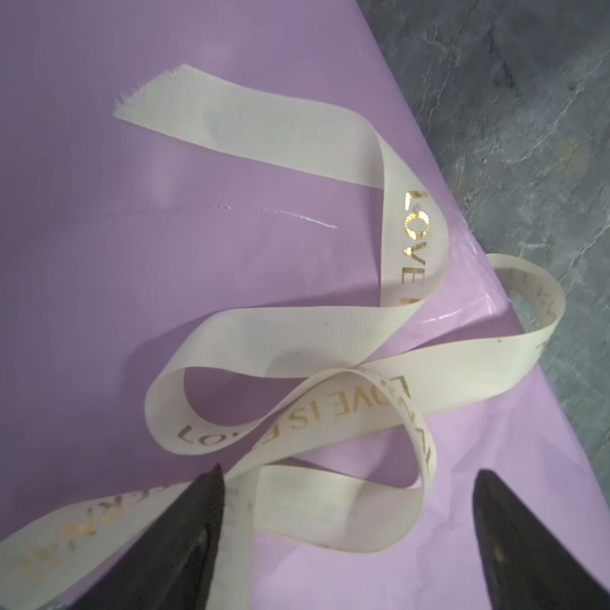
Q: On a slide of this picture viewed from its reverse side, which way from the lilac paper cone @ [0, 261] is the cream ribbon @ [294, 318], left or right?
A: Left
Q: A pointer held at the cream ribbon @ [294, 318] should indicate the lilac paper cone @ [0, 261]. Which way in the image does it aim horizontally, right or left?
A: Left
